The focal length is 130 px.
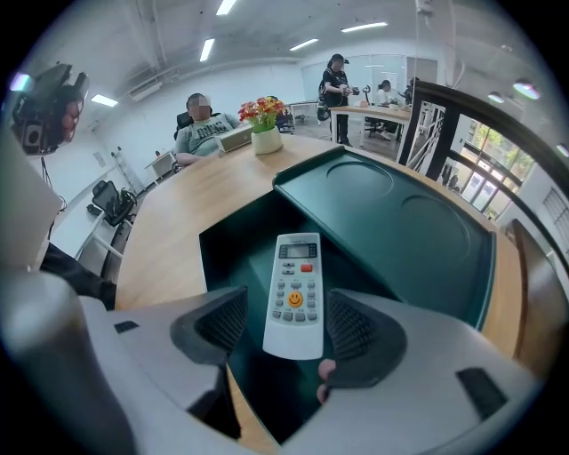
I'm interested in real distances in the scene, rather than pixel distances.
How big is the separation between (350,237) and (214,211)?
278 millimetres

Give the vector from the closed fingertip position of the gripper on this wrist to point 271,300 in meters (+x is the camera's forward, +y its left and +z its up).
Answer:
(0.016, 0.006, -0.023)

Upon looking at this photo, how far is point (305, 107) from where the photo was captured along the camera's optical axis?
4.292 meters

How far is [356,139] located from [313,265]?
332.3 centimetres

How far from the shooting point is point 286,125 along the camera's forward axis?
140.89 inches

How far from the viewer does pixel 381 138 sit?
7.616ft

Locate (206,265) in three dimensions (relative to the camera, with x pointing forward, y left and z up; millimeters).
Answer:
(132, 85, -44)

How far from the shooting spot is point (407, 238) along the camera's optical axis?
0.292 ft

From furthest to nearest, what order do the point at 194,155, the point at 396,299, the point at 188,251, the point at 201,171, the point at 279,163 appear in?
1. the point at 194,155
2. the point at 201,171
3. the point at 279,163
4. the point at 188,251
5. the point at 396,299

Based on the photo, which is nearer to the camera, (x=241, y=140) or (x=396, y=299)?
(x=396, y=299)

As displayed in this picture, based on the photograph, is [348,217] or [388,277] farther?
[348,217]

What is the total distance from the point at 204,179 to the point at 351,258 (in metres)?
0.505

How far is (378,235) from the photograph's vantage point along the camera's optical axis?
0.098m

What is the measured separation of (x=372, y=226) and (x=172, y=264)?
0.312 meters

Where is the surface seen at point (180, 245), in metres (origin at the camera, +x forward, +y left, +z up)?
(0.229, 0.212, -0.042)

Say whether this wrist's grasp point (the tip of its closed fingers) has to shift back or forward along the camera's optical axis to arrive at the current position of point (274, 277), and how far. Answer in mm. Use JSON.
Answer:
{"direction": "forward", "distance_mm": 31}

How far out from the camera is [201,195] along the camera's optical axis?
13.43 inches

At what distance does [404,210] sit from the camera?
0.106 metres

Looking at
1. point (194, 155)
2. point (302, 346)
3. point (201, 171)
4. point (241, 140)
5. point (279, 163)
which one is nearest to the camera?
point (302, 346)

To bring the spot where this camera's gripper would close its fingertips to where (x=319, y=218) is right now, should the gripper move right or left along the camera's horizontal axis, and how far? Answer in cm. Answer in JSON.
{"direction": "right", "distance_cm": 4.0}

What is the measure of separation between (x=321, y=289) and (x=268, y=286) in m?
0.064

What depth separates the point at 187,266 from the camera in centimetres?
19.5

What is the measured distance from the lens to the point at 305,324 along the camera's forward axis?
103 millimetres

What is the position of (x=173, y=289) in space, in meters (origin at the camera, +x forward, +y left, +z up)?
(0.169, 0.180, -0.105)

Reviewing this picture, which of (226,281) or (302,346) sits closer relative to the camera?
(302,346)

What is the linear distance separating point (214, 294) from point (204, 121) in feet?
4.556

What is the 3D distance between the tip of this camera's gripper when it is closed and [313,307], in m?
0.041
